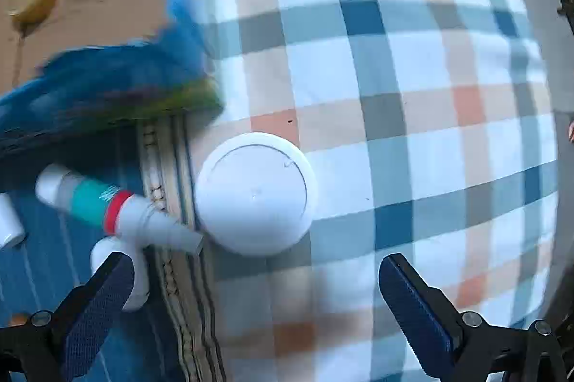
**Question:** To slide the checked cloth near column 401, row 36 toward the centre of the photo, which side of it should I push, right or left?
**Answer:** right

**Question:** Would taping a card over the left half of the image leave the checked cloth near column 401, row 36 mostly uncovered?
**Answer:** yes

